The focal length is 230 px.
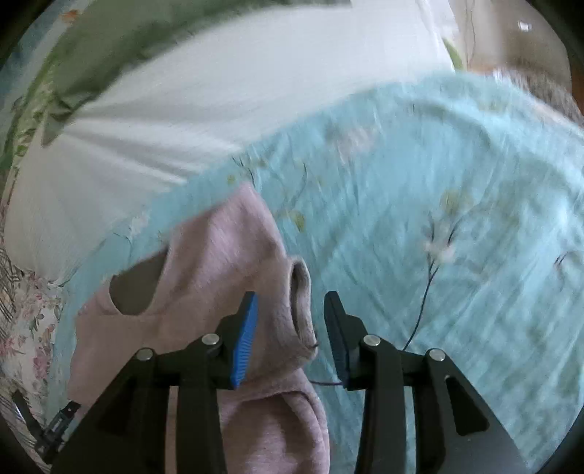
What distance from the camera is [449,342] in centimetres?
9.5

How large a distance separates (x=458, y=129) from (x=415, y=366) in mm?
253

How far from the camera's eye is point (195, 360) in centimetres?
6.5

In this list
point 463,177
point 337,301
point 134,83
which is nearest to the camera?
point 337,301

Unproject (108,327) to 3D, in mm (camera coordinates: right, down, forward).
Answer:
(-217, 105, 185)

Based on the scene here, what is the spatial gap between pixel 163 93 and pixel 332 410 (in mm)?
455

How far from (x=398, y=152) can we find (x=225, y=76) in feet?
0.98

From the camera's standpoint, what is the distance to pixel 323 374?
0.395ft

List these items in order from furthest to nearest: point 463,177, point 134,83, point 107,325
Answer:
point 134,83
point 107,325
point 463,177

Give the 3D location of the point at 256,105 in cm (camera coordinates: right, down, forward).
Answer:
(-5.8, -22.2, 32.2)

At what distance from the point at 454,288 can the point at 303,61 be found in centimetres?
39.8

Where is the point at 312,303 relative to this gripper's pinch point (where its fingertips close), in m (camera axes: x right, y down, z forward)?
(0.014, 0.009, 0.025)

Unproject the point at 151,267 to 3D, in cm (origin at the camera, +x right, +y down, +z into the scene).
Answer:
(-19.5, 4.0, 26.8)

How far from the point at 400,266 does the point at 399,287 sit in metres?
0.01

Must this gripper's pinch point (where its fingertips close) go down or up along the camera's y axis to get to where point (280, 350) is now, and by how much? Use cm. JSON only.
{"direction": "down", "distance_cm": 2.7}

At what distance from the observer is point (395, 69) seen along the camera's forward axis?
0.32 metres

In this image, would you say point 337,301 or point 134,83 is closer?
point 337,301

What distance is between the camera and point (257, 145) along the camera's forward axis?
0.34m

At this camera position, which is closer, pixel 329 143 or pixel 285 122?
pixel 329 143

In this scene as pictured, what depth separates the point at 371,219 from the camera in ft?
0.56

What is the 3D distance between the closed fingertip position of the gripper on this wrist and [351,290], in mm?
45

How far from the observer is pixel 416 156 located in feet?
0.61

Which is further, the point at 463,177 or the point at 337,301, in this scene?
the point at 463,177

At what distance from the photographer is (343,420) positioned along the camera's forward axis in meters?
0.10

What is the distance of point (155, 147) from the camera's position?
0.32m

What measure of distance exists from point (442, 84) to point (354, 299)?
0.39m

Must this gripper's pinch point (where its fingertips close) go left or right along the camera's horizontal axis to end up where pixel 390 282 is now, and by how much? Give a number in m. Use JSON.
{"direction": "right", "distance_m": 0.065}
